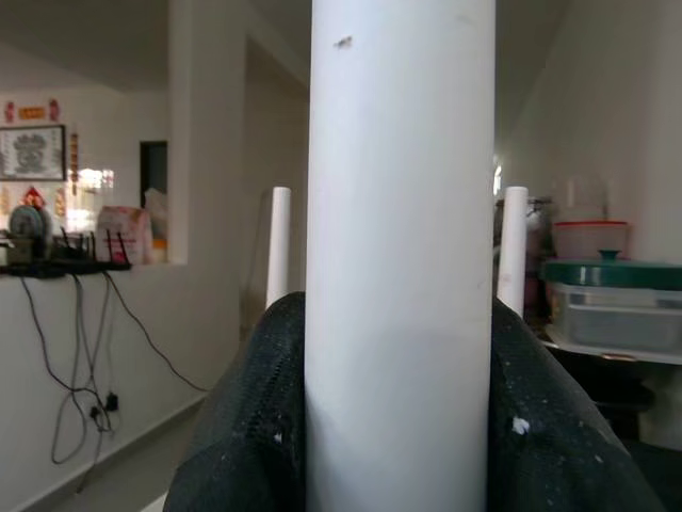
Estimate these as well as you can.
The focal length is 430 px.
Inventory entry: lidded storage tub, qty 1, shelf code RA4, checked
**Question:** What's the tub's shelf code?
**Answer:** The tub's shelf code is RA4.

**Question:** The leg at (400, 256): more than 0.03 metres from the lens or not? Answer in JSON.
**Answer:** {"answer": true}

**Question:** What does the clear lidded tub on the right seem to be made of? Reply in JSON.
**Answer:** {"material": "plastic"}

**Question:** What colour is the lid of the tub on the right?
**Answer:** Dark green

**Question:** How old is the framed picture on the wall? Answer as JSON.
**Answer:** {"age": null, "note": "can't tell from the photo"}

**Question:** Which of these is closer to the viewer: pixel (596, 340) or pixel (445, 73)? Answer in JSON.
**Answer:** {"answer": "pixel (445, 73)"}

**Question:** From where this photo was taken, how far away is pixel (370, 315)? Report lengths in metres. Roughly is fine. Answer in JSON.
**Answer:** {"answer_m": 0.06}

